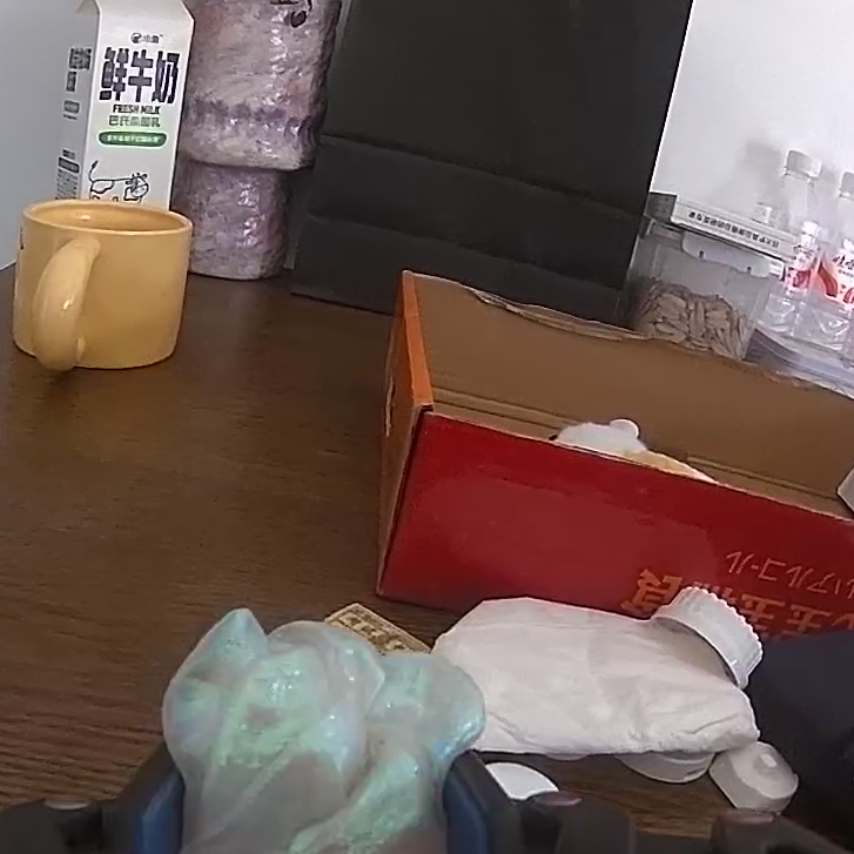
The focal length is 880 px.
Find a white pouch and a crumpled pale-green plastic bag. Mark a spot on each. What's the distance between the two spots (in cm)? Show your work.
White pouch: at (592, 680), depth ≈ 25.4 cm
Crumpled pale-green plastic bag: at (322, 757), depth ≈ 12.4 cm
Offset in the image plane ≈ 8.3 cm
Depth offset = 25.4 − 12.4 = 13.0 cm
Straight-line distance = √(offset in the image plane² + depth offset²) = √(8.3² + 13.0²) = 15.4 cm
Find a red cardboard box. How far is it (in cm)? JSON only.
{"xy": [674, 539], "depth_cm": 28.3}
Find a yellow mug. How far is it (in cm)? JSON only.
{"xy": [105, 293], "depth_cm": 43.2}
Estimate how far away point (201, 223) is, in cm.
66.1
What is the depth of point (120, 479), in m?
0.357
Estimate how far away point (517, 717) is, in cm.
23.5
